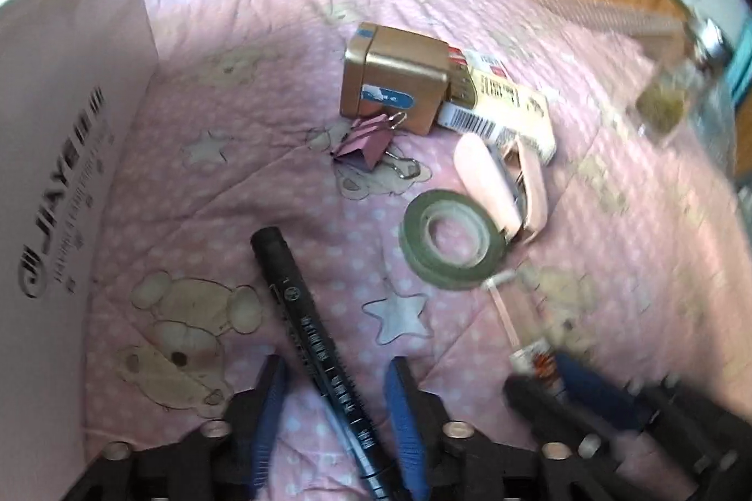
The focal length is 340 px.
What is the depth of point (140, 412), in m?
0.111
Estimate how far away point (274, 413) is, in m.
0.100
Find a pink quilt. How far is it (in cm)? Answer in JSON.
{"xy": [154, 359], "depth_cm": 12.0}
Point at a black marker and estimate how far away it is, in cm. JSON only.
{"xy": [379, 472], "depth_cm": 10.3}
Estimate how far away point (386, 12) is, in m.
0.245
